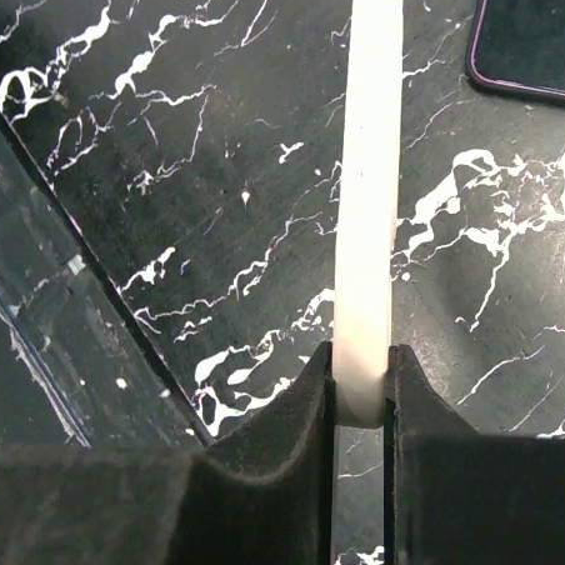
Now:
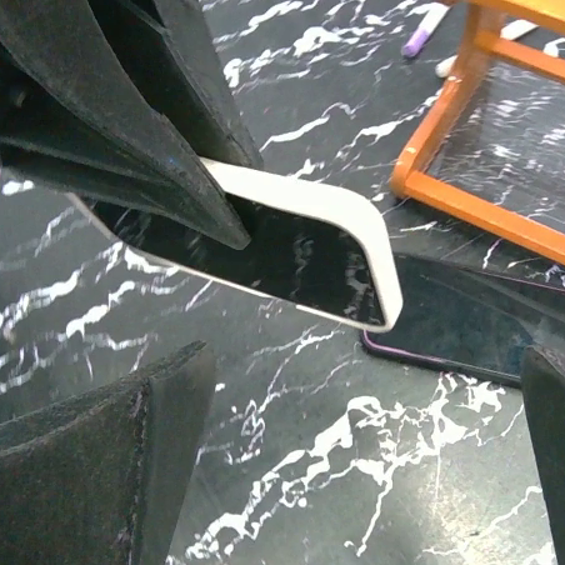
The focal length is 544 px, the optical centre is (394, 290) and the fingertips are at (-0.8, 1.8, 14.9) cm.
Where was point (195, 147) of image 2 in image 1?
out of view
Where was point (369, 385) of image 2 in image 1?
[480, 134]
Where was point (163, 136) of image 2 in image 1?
out of view
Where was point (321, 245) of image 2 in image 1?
out of view
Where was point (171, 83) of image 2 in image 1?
out of view
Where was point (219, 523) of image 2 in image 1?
[319, 298]
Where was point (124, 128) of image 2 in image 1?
out of view
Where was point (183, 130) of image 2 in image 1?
out of view
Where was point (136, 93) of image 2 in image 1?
out of view
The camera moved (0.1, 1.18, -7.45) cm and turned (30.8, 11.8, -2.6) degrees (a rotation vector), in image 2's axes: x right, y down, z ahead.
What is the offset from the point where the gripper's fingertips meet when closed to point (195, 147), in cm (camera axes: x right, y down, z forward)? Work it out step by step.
In image 1: out of view, so can't triangulate
Depth: about 17.0 cm
Right of the camera = (x - centre x) * depth / focal length = (195 - 394) * 17.0 / 544 = -6.2 cm
Down from the camera = (y - centre y) * depth / focal length = (147 - 290) * 17.0 / 544 = -4.5 cm
From the fingertips = (right, down, depth) - fingertips = (-6.2, -4.5, 17.0) - (-0.8, 1.8, 14.9) = (-5.4, -6.3, 2.1) cm
Would the fingertips close on that exact spot? no
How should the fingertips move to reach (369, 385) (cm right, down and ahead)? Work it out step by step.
In image 1: (480, 134)
Lens distortion: small
With the camera's turn undone = (480, 134) rotated by (-30.8, -11.8, 2.6) degrees = (365, 436)
Parallax in y = 436 - 385 = 51 px
Pixels from centre = 436 - 290 = 146 px
Depth = (focal length * move down - pixels from centre * move ahead) / parallax = (544 * 1.18 - 146 * (-7.45)) / 51 = (641.92 - (-1087.7)) / 51 = 1729.62 / 51 = 33.9 cm
Right of the camera = (x - centre x) * depth / focal length = (369 - 394) * 33.9 / 544 = -1.6 cm
Down from the camera = (y - centre y) * depth / focal length = (385 - 290) * 33.9 / 544 = 5.9 cm
From the fingertips = (right, down, depth) - fingertips = (-1.6, 5.9, 33.9) - (-0.8, 1.8, 14.9) = (-0.8, 4.1, 19.0) cm
Would the fingertips close on that exact spot? no
